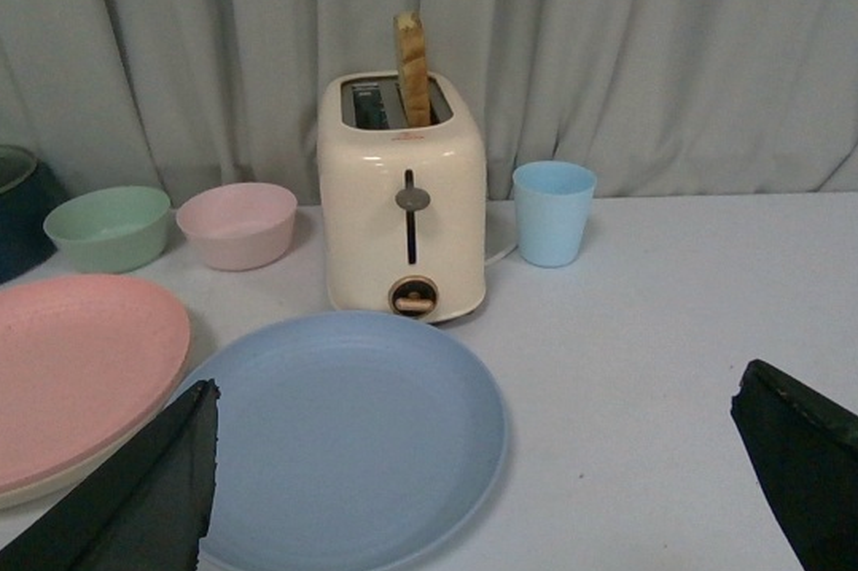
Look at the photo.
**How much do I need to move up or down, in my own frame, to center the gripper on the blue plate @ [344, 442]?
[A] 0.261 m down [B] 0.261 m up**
[A]

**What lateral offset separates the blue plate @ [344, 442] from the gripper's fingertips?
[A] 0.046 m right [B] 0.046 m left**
[B]

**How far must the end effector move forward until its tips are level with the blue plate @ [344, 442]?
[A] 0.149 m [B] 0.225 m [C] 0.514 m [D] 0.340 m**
[B]

